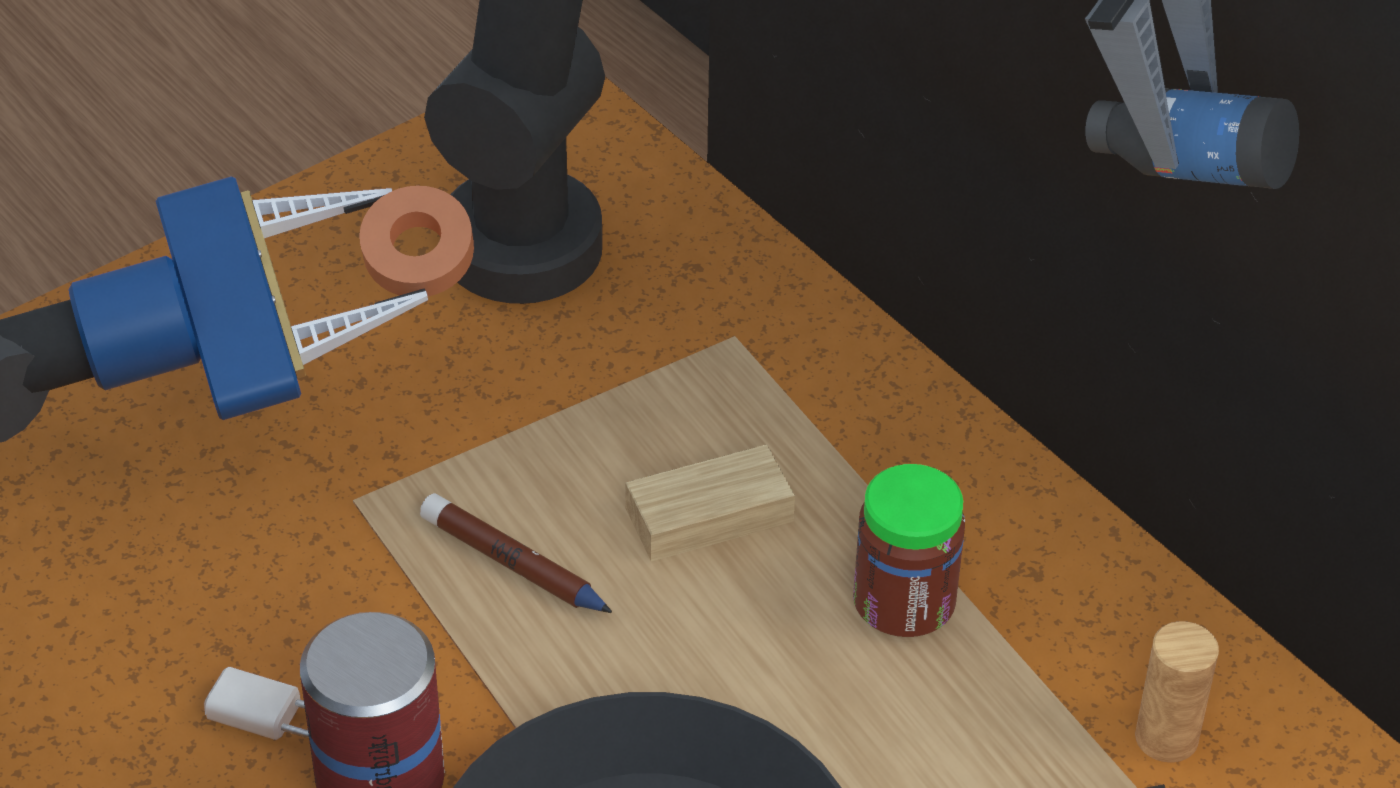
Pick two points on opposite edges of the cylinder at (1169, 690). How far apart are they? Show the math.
Physical span ≈ 3.6 cm
Opposite edges: (1145, 685), (1207, 698)
Span in the image = sqrt((1207 - 1145)^2 + (698 - 685)^2) = 63 px
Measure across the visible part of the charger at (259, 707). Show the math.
Physical span ≈ 3.3 cm
Opposite edges: (253, 732), (268, 679)
Span in the image = sqrt((268 - 253)^2 + (732 - 679)^2) = 55 px
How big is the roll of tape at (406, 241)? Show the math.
Physical span ≈ 7.0 cm
Opposite edges: (360, 241), (472, 241)
Span in the image = 472 - 360 = 112 px
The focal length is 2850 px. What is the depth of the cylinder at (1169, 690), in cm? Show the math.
Distance from the camera = focal length * physical span / span in the image = 2850 * 3.6 / 63 = 162.9 cm
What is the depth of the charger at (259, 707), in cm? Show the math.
Distance from the camera = focal length * physical span / span in the image = 2850 * 3.3 / 55 = 171.0 cm
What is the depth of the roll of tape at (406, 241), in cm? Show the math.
Distance from the camera = focal length * physical span / span in the image = 2850 * 7.0 / 112 = 178.1 cm
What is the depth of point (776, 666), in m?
1.701
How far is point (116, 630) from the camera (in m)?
1.718
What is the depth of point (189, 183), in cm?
306.2
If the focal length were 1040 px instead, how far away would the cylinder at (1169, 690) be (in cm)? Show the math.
Distance from the camera = focal length * physical span / span in the image = 1040 * 3.6 / 63 = 59.4 cm
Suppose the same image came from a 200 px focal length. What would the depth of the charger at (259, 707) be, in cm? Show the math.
Distance from the camera = focal length * physical span / span in the image = 200 * 3.3 / 55 = 12.0 cm
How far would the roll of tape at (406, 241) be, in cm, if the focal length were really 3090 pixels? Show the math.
Distance from the camera = focal length * physical span / span in the image = 3090 * 7.0 / 112 = 193.1 cm
